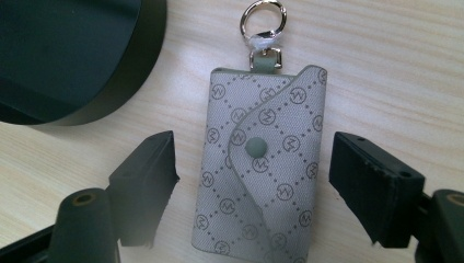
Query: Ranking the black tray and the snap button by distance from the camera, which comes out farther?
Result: black tray
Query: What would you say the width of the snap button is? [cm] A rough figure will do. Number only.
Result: 1
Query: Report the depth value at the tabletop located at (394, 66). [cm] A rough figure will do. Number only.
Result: 13
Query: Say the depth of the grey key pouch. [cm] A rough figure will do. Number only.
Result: 12
